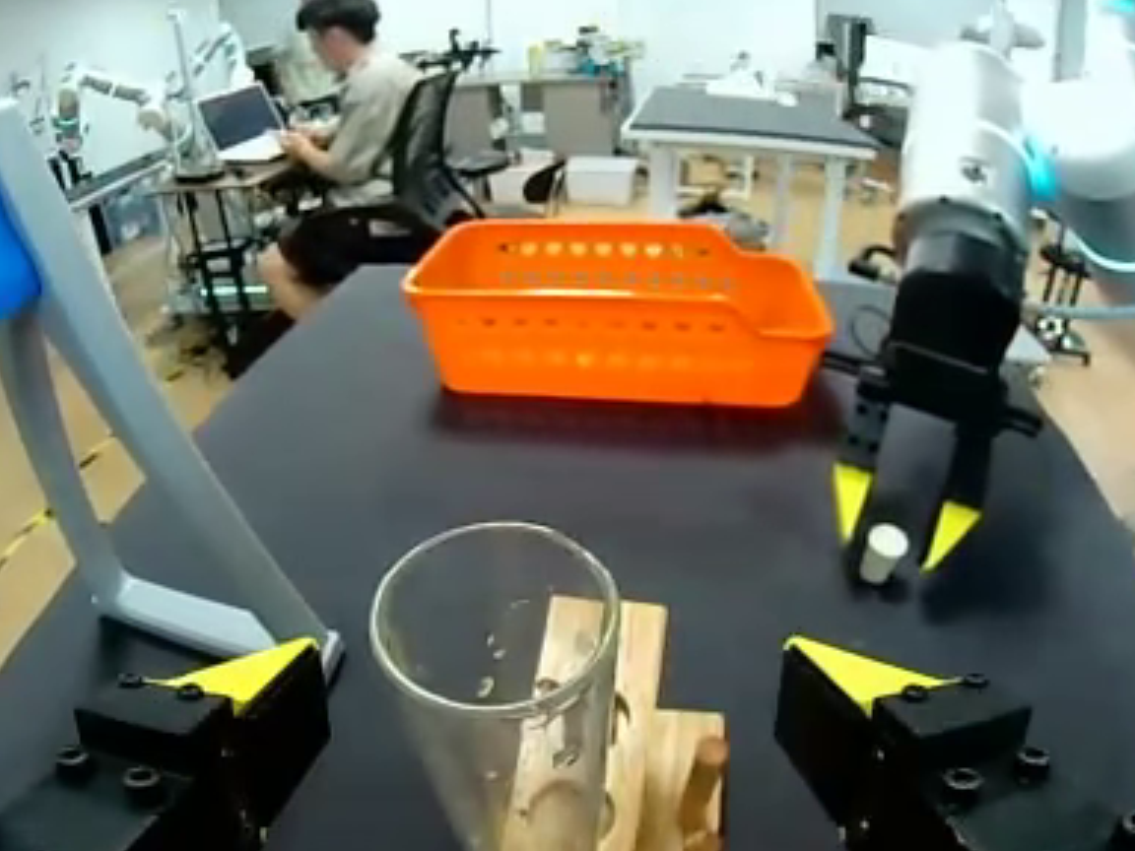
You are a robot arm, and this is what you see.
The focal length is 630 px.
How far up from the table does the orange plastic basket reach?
8.9cm

